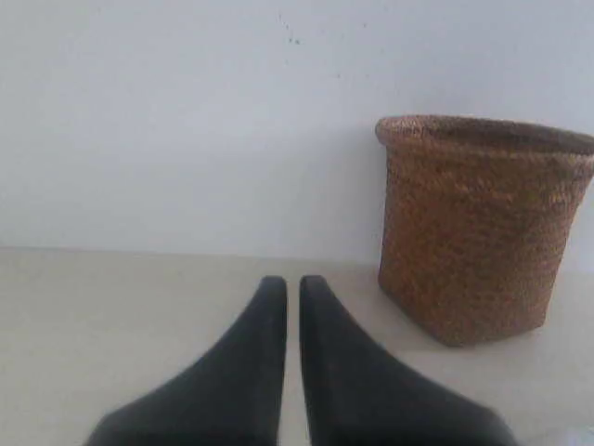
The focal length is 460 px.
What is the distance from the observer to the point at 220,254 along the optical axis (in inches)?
27.62

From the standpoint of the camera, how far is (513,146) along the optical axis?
0.652m

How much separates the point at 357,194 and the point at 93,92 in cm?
39.3

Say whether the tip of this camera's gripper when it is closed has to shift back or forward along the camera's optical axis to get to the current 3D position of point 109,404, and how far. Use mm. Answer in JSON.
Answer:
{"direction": "forward", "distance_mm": 282}

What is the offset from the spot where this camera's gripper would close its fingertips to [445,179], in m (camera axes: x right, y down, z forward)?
(0.154, -0.055, 0.353)

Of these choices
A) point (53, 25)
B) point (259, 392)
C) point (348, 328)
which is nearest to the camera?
point (259, 392)

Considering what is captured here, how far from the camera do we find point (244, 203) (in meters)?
0.677

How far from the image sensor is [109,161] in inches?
25.35

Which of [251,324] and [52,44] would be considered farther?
[52,44]

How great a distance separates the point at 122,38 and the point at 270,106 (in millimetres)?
207

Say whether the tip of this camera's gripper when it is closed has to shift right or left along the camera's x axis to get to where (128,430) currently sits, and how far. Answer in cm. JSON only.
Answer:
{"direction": "left", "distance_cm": 2.0}

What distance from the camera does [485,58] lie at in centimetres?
63.2

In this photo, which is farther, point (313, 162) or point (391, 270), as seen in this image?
point (313, 162)

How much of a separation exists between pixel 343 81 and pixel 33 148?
434mm

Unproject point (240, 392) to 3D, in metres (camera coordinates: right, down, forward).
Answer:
(-0.007, 0.025, 0.060)

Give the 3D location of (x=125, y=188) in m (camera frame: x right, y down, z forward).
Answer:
(-0.243, -0.020, 0.658)

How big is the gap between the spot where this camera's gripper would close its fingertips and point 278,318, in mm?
34

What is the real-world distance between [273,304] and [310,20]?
1.875ft

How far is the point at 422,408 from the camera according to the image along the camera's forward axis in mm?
54

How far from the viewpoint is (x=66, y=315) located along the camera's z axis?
522 millimetres

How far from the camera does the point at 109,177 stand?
651mm

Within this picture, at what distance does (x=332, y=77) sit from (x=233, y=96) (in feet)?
0.454

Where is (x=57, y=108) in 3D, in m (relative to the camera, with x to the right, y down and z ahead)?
(-0.318, -0.126, 0.616)

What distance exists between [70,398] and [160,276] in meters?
0.232

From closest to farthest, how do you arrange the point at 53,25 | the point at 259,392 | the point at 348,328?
the point at 259,392
the point at 348,328
the point at 53,25

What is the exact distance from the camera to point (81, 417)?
38.5 centimetres

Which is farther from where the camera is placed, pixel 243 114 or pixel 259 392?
pixel 243 114
